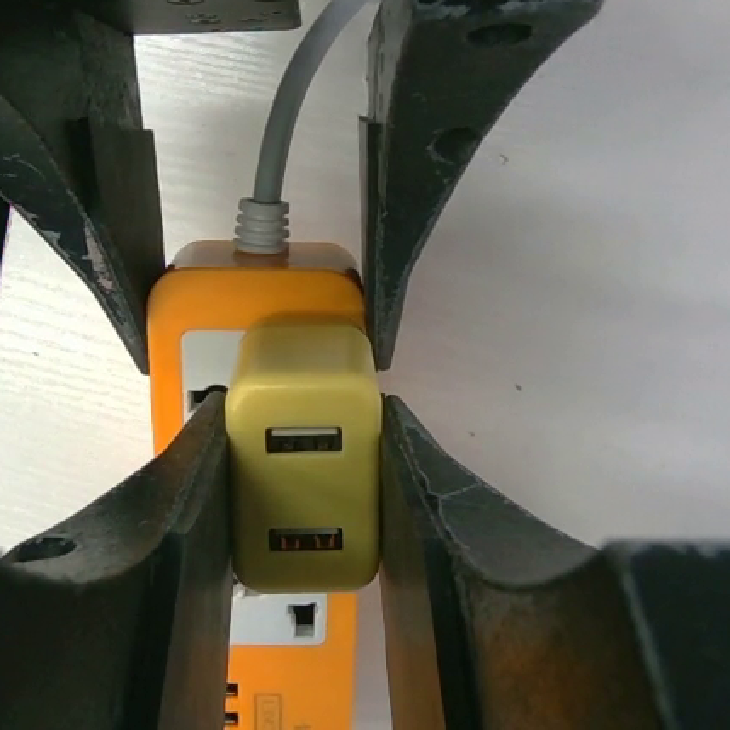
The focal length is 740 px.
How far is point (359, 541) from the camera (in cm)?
12.4
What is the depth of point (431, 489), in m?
0.093
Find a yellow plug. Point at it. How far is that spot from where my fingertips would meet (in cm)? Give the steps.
Where the fingertips would meet: pixel (306, 407), depth ≈ 15.0 cm
Yellow plug: pixel (305, 414), depth ≈ 11.8 cm
Ahead = object depth − fingertip depth = 11.8 − 15.0 = -3.2 cm
Right of the fingertips ≈ 0.0 cm
Down from the fingertips ≈ -0.2 cm
Distance = √(ahead² + right² + down²) = √((-3.2)² + 0.0² + (-0.2)²) = 3.2 cm
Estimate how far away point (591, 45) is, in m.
0.217
